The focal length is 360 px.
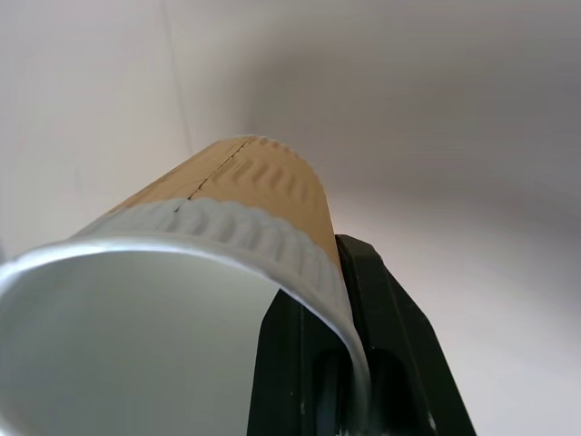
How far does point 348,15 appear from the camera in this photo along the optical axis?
0.157m

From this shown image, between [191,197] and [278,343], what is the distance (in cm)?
3.1

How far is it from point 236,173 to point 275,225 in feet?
0.088

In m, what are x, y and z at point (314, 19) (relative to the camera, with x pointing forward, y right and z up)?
(0.166, 0.011, 0.094)

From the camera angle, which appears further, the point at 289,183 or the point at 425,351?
the point at 289,183

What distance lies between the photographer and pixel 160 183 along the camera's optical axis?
84mm

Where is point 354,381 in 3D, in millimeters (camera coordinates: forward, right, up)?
(60, 11, -27)

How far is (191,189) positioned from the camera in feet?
0.239

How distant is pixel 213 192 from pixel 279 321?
28 mm

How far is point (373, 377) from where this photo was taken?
59mm

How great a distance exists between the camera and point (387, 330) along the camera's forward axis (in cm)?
6.0

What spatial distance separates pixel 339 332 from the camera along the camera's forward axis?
0.191ft

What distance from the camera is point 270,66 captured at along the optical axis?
0.185m

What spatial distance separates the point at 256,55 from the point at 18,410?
17.7 centimetres

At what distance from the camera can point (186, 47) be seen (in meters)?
0.214

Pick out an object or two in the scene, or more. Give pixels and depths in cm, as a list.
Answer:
- tan paper cup (264,186): 8.3 cm

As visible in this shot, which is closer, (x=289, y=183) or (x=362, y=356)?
(x=362, y=356)
